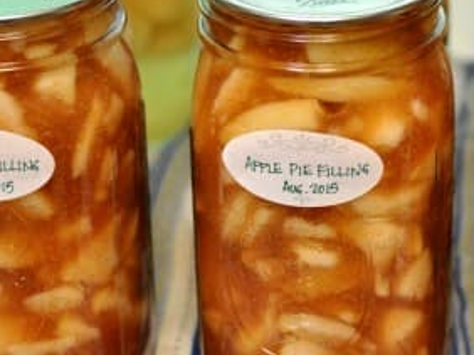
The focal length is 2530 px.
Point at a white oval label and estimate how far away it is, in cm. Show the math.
Pixel: (303, 167)
Endpoints: (224, 158), (382, 175)
Apparent size = √((382 - 224)² + (175 - 158)²) = 159 px
True size ≈ 5.8 cm
Depth = focal length · true size / apparent size = 2530 · 5.8 / 159 = 92.3 cm
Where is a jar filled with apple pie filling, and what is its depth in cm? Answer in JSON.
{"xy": [323, 175], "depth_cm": 92.2}
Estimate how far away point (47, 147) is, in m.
0.93
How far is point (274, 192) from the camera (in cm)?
92.8
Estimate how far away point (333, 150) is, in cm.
92.0
